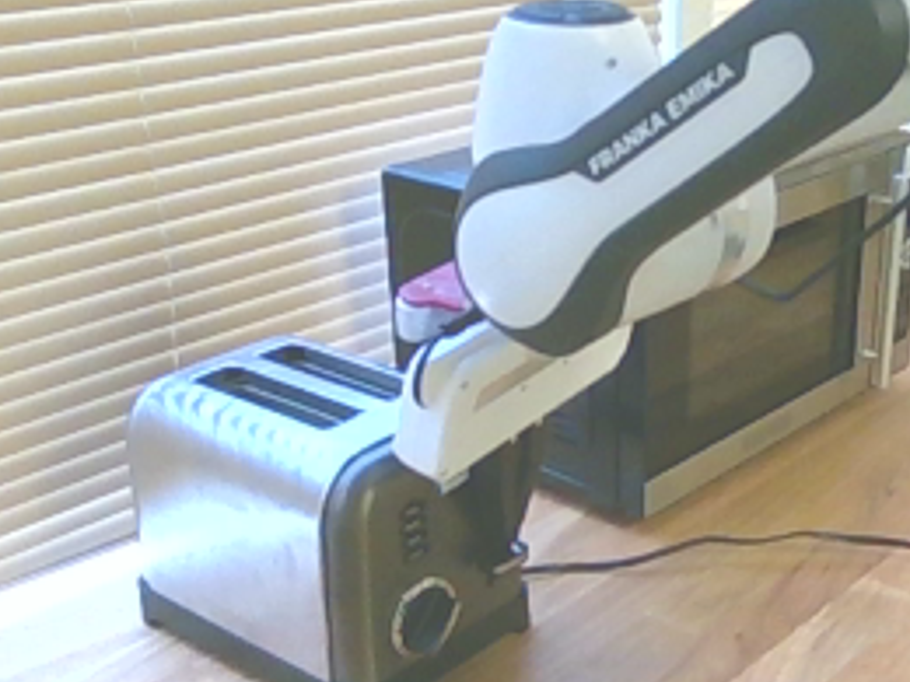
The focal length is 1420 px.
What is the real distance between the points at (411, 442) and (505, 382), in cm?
6.7
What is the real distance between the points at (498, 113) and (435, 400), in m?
0.157
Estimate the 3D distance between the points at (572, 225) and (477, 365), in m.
0.172
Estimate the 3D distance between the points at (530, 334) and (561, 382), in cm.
21.1
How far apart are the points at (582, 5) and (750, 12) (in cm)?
20.8
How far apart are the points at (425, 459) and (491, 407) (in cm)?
5.1
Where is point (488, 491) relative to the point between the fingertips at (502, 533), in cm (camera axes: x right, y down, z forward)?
-0.7, -2.8, -3.1
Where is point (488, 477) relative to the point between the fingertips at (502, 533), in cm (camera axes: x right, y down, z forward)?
-0.6, -3.7, -4.0
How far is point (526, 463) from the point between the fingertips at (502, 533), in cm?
6.2
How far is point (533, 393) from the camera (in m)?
0.852
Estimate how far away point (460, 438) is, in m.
0.800
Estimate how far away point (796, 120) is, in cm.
55.8
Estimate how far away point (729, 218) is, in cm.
70.3
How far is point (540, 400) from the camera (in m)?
0.863
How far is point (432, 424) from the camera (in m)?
0.785
